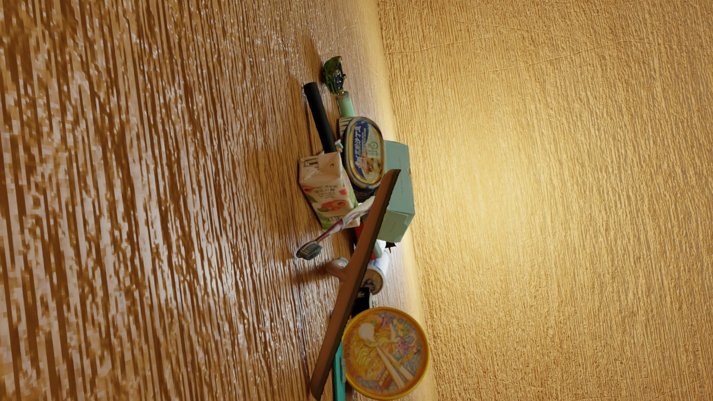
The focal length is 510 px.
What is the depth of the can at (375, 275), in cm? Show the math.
Opposite edges: (386, 249), (372, 294)
Real size across the view ~ 8.5 cm
Size in pixels = sqrt((386 - 372)**2 + (294 - 249)**2) = 47 px
Depth = focal length * real size / size in pixels = 510 * 8.5 / 47 = 92.2 cm
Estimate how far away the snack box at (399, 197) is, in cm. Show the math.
Opposite edges: (400, 142), (394, 242)
Real size across the view ~ 17.0 cm
Size in pixels = sqrt((400 - 394)**2 + (242 - 142)**2) = 100 px
Depth = focal length * real size / size in pixels = 510 * 17.0 / 100 = 86.7 cm
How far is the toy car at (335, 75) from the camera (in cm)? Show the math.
Opposite edges: (330, 58), (338, 94)
Real size across the view ~ 6.3 cm
Size in pixels = sqrt((338 - 330)**2 + (94 - 58)**2) = 37 px
Depth = focal length * real size / size in pixels = 510 * 6.3 / 37 = 86.8 cm
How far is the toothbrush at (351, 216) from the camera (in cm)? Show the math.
Opposite edges: (296, 256), (374, 198)
Real size across the view ~ 11.7 cm
Size in pixels = sqrt((374 - 296)**2 + (256 - 198)**2) = 97 px
Depth = focal length * real size / size in pixels = 510 * 11.7 / 97 = 61.5 cm
